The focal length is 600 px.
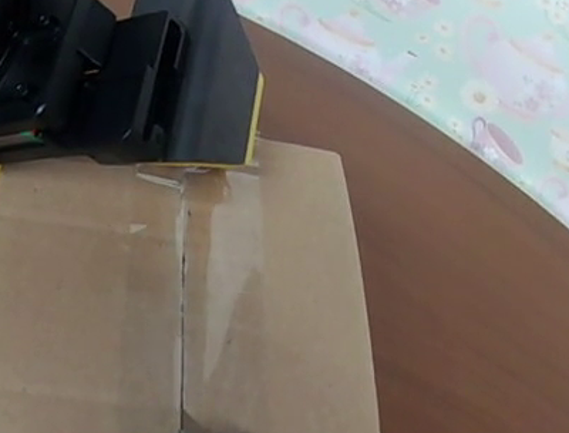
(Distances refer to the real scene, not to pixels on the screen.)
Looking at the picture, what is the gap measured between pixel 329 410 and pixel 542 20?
0.455 m

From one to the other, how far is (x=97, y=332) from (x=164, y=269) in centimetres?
3.0

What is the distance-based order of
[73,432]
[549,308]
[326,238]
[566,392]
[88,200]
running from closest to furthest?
[73,432] < [88,200] < [326,238] < [566,392] < [549,308]

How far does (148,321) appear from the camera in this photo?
177 mm

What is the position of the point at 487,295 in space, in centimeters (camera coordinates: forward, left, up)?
(47.0, -16.8, -5.8)

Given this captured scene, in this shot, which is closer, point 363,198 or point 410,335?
point 410,335

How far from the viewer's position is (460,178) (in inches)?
21.24

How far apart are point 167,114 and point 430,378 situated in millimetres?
307

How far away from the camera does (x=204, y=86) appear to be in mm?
169

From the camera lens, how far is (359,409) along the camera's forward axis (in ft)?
0.607

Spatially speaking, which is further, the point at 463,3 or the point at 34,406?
the point at 463,3

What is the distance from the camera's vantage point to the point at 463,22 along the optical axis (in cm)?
52.5

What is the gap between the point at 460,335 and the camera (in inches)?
17.14

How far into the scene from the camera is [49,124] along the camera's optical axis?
0.145 meters

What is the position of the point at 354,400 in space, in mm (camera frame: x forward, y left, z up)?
(186, -23, -58)

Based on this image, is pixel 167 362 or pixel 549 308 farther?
pixel 549 308

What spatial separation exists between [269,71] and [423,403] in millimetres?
306

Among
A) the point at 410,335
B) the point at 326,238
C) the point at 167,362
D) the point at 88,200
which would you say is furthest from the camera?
the point at 410,335

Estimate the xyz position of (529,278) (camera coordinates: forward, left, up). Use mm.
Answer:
(504, -223, -45)

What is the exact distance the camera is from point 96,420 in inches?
6.12

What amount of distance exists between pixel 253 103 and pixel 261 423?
0.101 m

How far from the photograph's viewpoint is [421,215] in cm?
49.0

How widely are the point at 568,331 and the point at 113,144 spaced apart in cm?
46.9
